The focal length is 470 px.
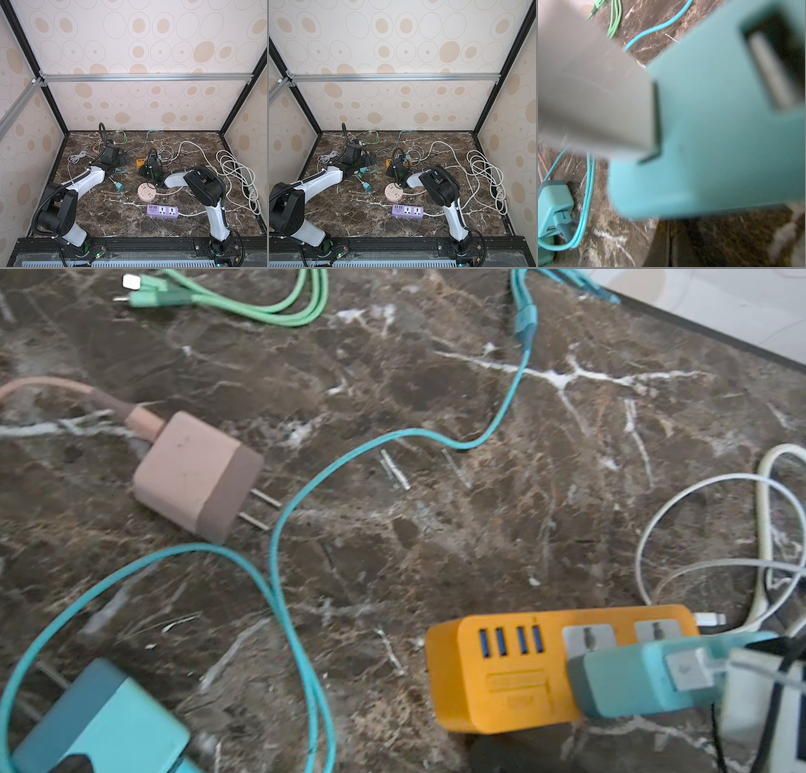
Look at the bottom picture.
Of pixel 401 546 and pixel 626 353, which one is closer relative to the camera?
pixel 401 546

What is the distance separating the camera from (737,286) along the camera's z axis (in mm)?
491

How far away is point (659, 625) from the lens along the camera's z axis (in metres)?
0.263

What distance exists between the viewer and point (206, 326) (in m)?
0.248

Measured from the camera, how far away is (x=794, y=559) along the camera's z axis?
42.1 cm

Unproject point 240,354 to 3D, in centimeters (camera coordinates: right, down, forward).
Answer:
(-9.2, -8.7, 25.2)

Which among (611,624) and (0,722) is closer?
(0,722)

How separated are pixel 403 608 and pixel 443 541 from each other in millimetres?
46

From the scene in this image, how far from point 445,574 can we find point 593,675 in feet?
0.274

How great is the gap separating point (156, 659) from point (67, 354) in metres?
0.146

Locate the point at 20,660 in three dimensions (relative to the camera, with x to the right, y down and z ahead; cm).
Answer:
(-14.0, 4.8, 15.3)

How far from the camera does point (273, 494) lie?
0.237 m

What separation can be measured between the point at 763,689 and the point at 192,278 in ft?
1.028

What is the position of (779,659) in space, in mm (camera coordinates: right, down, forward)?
(130, 45, 190)

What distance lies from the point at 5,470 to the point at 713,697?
1.010 feet

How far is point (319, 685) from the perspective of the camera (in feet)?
0.680

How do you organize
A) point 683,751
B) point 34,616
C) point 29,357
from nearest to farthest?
point 34,616 → point 29,357 → point 683,751

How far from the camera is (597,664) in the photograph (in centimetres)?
22.3

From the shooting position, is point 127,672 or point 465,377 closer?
point 127,672

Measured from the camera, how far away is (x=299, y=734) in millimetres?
209

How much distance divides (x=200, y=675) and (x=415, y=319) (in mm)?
246

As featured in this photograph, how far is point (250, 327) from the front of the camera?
0.261m

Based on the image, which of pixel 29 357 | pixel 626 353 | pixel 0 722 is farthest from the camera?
pixel 626 353
